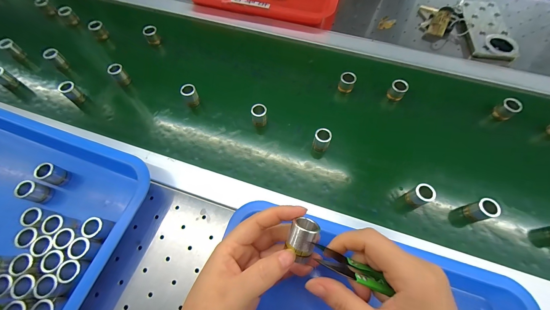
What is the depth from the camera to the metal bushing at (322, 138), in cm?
34.2
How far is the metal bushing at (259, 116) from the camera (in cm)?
36.1
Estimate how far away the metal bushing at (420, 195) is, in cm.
30.2
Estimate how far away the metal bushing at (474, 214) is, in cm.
29.3
